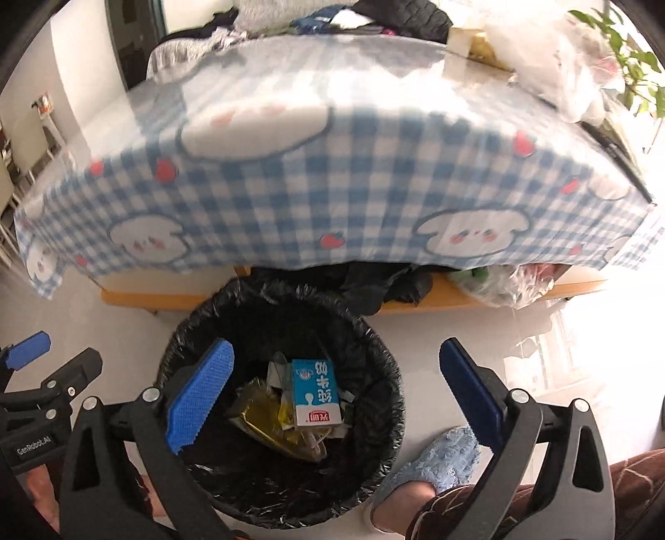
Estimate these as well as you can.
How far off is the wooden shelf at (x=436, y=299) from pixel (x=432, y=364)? 0.186 meters
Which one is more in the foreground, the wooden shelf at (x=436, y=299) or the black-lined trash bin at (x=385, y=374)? The black-lined trash bin
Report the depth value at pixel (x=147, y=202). 0.171 meters
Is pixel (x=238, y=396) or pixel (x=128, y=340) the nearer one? Pixel (x=238, y=396)
